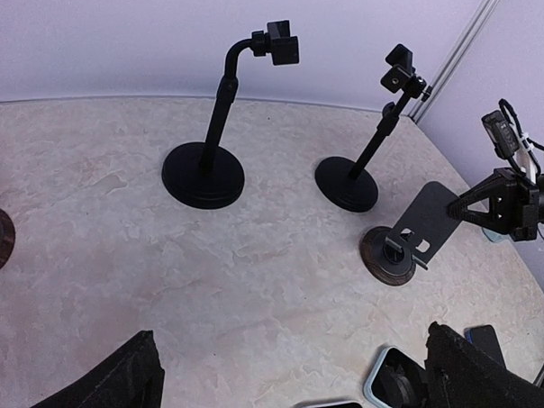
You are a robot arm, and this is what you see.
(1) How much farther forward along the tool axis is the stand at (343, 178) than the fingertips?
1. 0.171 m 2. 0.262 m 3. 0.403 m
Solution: 3.
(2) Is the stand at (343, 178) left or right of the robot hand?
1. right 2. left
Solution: 1.
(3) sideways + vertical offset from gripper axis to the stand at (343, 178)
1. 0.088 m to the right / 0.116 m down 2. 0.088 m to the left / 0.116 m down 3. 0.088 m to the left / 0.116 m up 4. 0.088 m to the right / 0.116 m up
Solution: 1.
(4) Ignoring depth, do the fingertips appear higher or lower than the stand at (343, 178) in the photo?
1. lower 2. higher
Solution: 1.
